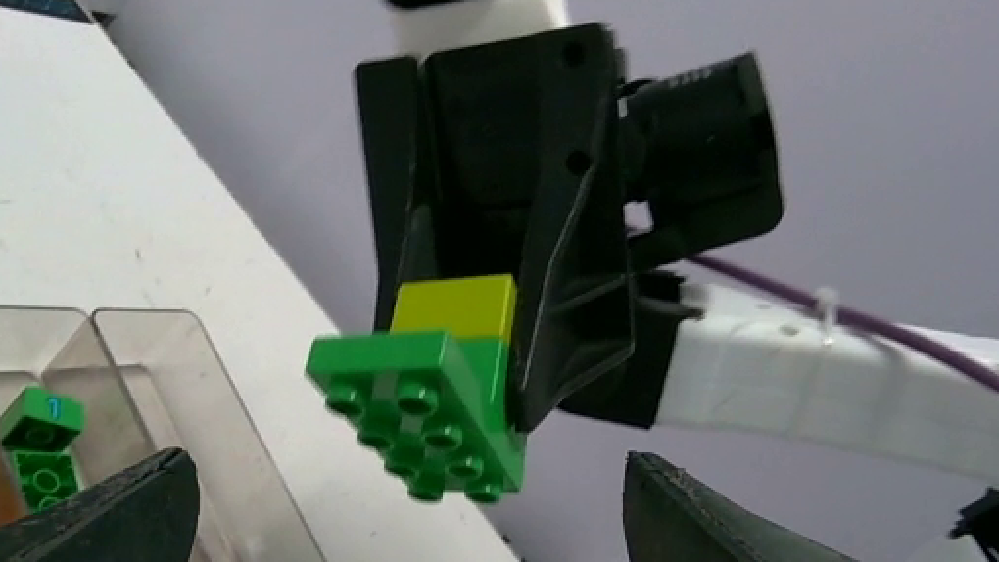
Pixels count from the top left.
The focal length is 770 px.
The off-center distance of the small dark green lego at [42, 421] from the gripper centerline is 198 mm left.
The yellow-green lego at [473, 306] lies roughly 63 mm from the fingertips.
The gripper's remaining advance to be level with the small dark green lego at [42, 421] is 151 mm.
